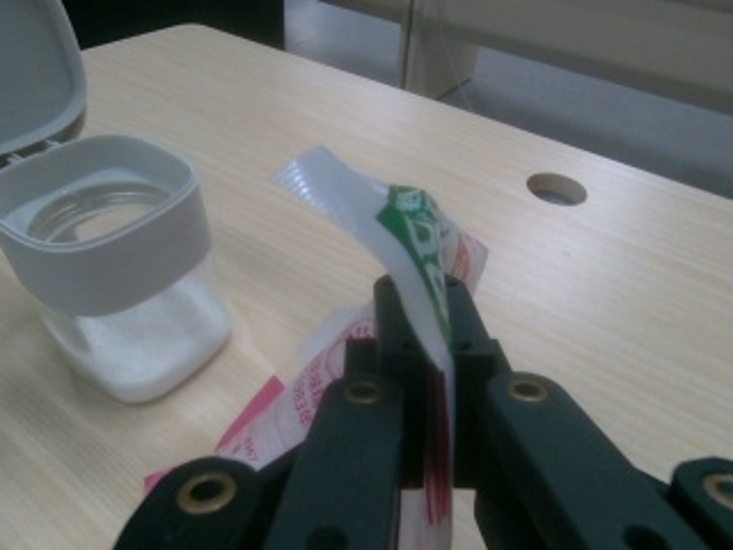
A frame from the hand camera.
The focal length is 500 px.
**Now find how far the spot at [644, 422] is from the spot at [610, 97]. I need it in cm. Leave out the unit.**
217.5

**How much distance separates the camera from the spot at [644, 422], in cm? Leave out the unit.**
26.1

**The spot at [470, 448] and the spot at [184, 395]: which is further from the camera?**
spot at [184, 395]

